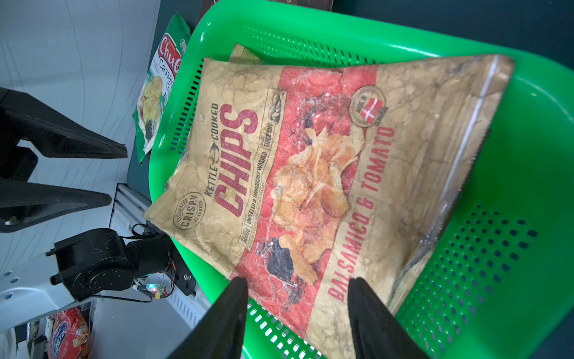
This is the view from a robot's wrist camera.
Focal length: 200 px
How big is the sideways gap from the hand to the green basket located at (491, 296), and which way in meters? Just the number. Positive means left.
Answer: -0.112
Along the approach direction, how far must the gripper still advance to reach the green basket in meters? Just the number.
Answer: 0.012
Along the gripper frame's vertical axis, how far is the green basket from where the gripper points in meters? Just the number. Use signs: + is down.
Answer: 0.021
